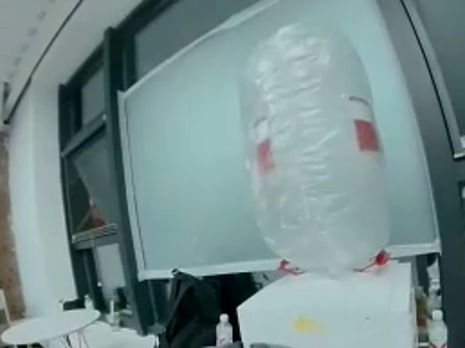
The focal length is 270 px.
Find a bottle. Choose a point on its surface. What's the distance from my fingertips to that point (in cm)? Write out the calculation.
Where the fingertips would meet: pixel (228, 336), depth ≈ 10.7 cm
Bottle: pixel (312, 150), depth ≈ 46.5 cm
Ahead = object depth − fingertip depth = 46.5 − 10.7 = 35.8 cm
Right of the fingertips ≈ 12.4 cm
Down from the fingertips ≈ -15.4 cm
Total distance = √(ahead² + right² + down²) = √(35.8² + 12.4² + (-15.4)²) = 40.9 cm
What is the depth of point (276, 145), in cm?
50.5
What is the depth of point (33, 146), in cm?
222.3
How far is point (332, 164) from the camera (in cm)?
45.2
